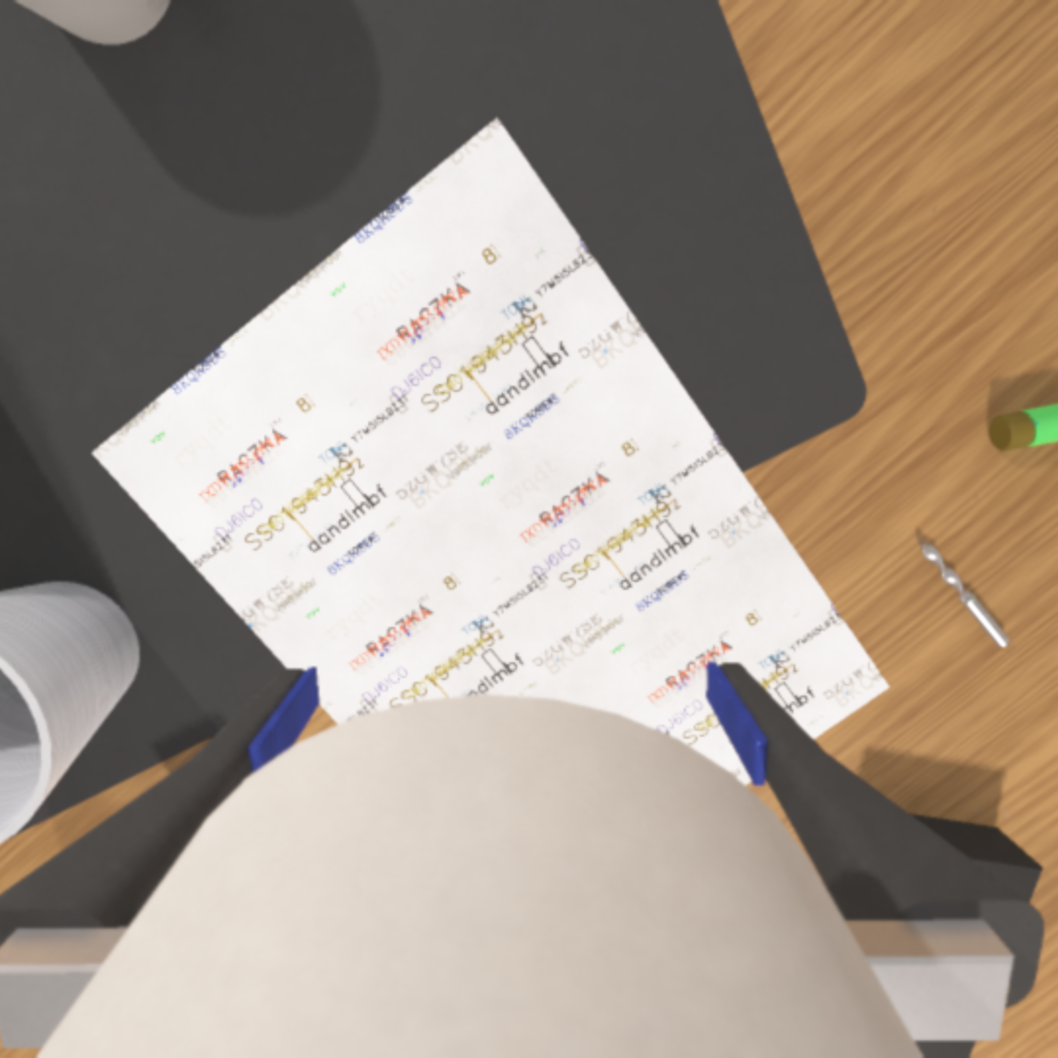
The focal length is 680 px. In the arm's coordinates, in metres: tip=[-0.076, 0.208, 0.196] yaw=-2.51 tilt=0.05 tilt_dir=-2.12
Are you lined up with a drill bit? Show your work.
Drill bit: at (964, 596)
Spot straight below the gripper: (504, 542)
Error right in the picture ≈ 0.204 m
Error up in the picture ≈ -0.030 m
Picture right, in the arm's axes = (cos(yaw), sin(yaw)) = (cos(-2.51), sin(-2.51)) = (-0.807, -0.590)
Picture up, in the arm's axes = (-sin(yaw), cos(yaw)) = (0.590, -0.807)
Move = error right × picture right + error up × picture up = 0.204 × (-0.807, -0.590) + (-0.030) × (0.590, -0.807) = (-0.182, -0.096) m
Target = tip + move = (-0.076, 0.208) + (-0.182, -0.096) = (-0.258, 0.112) m
Distance to move = √((-0.182)² + (-0.096)²) = 0.206 m
Lined up (within 0.02 m)? 0.206 ≥ 0.02, so no
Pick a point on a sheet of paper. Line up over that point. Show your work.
Sheet of paper: at (482, 482)
Spot straight below the gripper: (504, 542)
Error right in the picture ≈ -0.010 m
Error up in the picture ≈ 0.026 m
Picture right, in the arm's axes = (cos(yaw), sin(yaw)) = (cos(-2.51), sin(-2.51)) = (-0.807, -0.590)
Picture up, in the arm's axes = (-sin(yaw), cos(yaw)) = (0.590, -0.807)
Move = error right × picture right + error up × picture up = -0.010 × (-0.807, -0.590) + 0.026 × (0.590, -0.807) = (0.023, -0.015) m
Target = tip + move = (-0.076, 0.208) + (0.023, -0.015) = (-0.053, 0.193) m
Distance to move = √(0.023² + (-0.015)²) = 0.027 m
Lined up already (within 0.02 m)? 0.027 ≥ 0.02, so no
